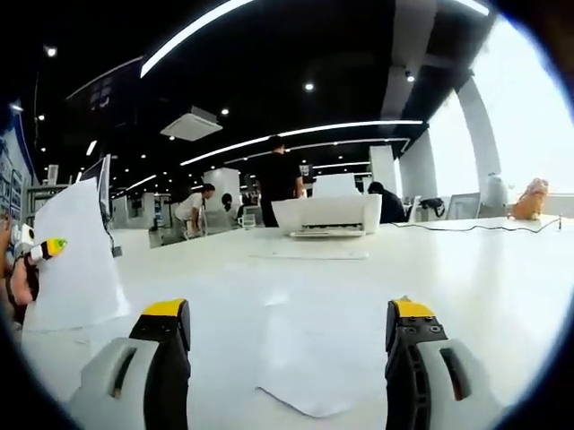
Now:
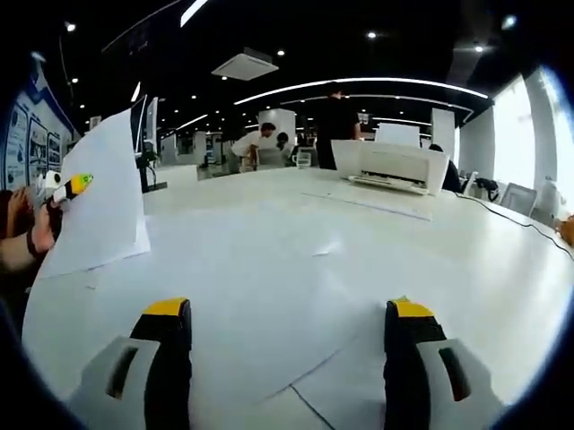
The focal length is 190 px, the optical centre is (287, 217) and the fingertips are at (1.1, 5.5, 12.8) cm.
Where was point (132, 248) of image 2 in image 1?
[113, 310]
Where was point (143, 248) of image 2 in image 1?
[122, 311]
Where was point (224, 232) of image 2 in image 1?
[190, 295]
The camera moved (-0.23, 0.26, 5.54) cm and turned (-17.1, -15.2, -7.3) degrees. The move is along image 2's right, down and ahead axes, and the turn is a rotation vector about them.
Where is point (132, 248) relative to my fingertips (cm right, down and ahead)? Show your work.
Same point in image 1: (113, 310)
Lens distortion: too large to triangulate
Estimated depth ≈ 16.1 cm
Right of the camera ≈ -17.8 cm
Down from the camera ≈ 3.6 cm
From the fingertips = (right, down, depth) - fingertips = (-17.8, 3.6, 16.1) - (1.1, 5.5, 12.8) = (-18.9, -1.9, 3.3) cm
Would the fingertips close on that exact spot? no
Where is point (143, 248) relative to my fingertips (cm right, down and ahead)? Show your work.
Same point in image 1: (122, 311)
Lens distortion: too large to triangulate
Estimated depth ≈ 17.0 cm
Right of the camera ≈ -16.7 cm
Down from the camera ≈ 3.6 cm
From the fingertips = (right, down, depth) - fingertips = (-16.7, 3.6, 17.0) - (1.1, 5.5, 12.8) = (-17.8, -1.9, 4.2) cm
Would the fingertips close on that exact spot? no
